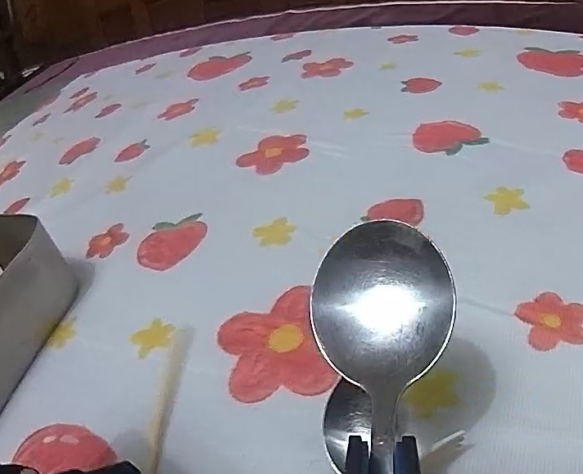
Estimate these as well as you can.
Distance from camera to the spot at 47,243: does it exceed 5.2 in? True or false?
true
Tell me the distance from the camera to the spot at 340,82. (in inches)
18.2 in
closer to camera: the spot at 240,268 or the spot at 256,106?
the spot at 240,268
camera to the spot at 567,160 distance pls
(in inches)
11.5 in
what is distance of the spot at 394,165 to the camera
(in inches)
12.8 in
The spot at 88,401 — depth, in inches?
9.3 in
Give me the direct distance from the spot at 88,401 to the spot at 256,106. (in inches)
12.1 in
